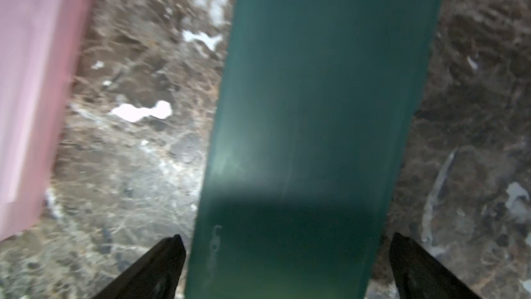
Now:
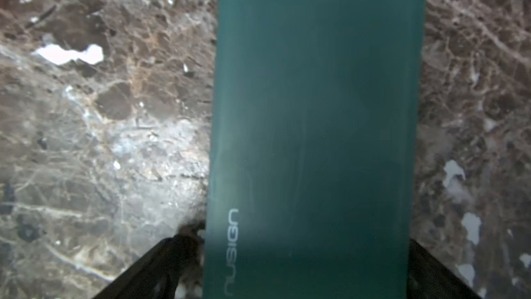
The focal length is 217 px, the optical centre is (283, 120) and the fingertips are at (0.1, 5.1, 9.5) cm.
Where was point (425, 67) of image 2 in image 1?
[485, 93]
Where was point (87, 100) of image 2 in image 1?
[162, 152]
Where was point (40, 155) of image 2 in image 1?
[128, 202]
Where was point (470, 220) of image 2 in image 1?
out of view
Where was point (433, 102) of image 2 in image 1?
[494, 127]
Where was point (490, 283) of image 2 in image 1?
out of view
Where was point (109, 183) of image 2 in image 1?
[189, 223]
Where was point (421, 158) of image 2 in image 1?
[482, 182]
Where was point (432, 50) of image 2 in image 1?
[492, 74]
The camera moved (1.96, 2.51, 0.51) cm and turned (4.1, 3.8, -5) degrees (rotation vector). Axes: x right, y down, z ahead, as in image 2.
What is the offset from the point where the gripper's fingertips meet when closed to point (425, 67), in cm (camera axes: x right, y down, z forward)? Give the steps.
Same point in image 1: (485, 93)
Lens distortion: small
Corrected for the turn = (485, 93) rotated by (-4.1, -3.8, 5) degrees = (460, 126)
Shift in y = 126 − 67 = 59 px
Pixels from centre = 126 − 120 = 6 px
Depth = (focal length × move down − pixels from centre × move ahead) ÷ shift = (217 × 2.51 − 6 × 0.51) ÷ 59 = (544.67 − 3.06) ÷ 59 = 541.61 ÷ 59 = 9.2 cm
Right of the camera = (x − centre x) × depth ÷ focal length = (425 − 283) × 9.2 ÷ 217 = 6.0 cm
Down from the camera = (y − centre y) × depth ÷ focal length = (67 − 120) × 9.2 ÷ 217 = -2.2 cm
Offset = (right, down, depth) − fingertips = (6.0, -2.2, 9.2) − (0.1, 5.1, 9.5) = (5.9, -7.3, -0.3) cm
Would closing now pinch that exact spot? no
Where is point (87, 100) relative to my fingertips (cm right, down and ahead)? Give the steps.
Same point in image 1: (162, 152)
Lens distortion: small
Corrected for the turn = (162, 152) rotated by (-4.1, -3.8, 5) degrees = (138, 158)
Shift in y = 158 − 100 = 58 px
Pixels from centre = 158 − 120 = 38 px
Depth = (focal length × move down − pixels from centre × move ahead) ÷ shift = (217 × 2.51 − 38 × 0.51) ÷ 58 = (544.67 − 19.38) ÷ 58 = 525.29 ÷ 58 = 9.1 cm
Right of the camera = (x − centre x) × depth ÷ focal length = (87 − 283) × 9.1 ÷ 217 = -8.2 cm
Down from the camera = (y − centre y) × depth ÷ focal length = (100 − 120) × 9.1 ÷ 217 = -0.8 cm
Offset = (right, down, depth) − fingertips = (-8.2, -0.8, 9.1) − (0.1, 5.1, 9.5) = (-8.3, -5.9, -0.4) cm
Would closing now pinch that exact spot? no
